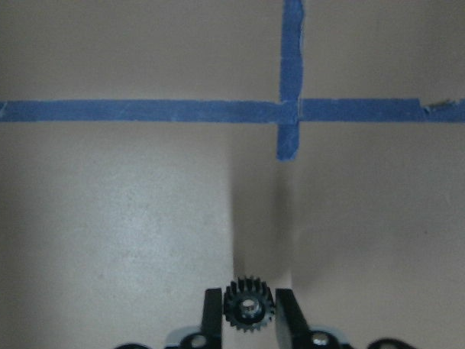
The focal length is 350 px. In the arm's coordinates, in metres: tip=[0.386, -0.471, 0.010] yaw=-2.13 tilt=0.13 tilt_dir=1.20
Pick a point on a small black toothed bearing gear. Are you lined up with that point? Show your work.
Small black toothed bearing gear: pixel (248, 299)
Spot straight below the gripper: (249, 313)
Gap right in the image ≈ 0.000 m
Gap up in the image ≈ 0.011 m
Image right, in the arm's axes = (cos(yaw), sin(yaw)) = (cos(-2.13), sin(-2.13)) = (-0.531, -0.848)
Image up, in the arm's axes = (-sin(yaw), cos(yaw)) = (0.848, -0.531)
Move = gap right × image right + gap up × image up = 0.000 × (-0.531, -0.848) + 0.011 × (0.848, -0.531) = (0.009, -0.006) m
Target = tip + move = (0.386, -0.471) + (0.009, -0.006) = (0.395, -0.477) m
Length of the move = √(0.009² + (-0.006)²) = 0.011 m
Lined up (within 0.02 m)? 0.011 < 0.02, so yes
